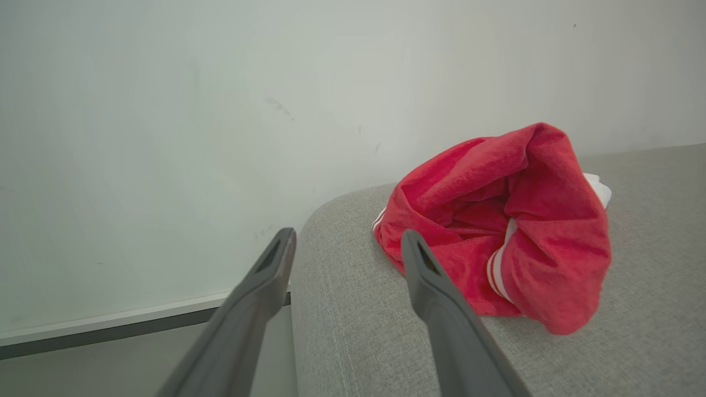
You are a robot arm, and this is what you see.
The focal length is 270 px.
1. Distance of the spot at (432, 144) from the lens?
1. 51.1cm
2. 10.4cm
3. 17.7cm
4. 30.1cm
1
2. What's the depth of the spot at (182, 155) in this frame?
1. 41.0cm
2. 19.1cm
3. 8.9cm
1
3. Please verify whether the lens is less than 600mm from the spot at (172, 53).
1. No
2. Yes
2
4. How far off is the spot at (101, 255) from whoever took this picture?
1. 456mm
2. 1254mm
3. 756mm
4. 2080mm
1
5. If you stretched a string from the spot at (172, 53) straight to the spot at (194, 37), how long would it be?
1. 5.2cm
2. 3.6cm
2
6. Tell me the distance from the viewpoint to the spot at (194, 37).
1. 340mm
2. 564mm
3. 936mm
1
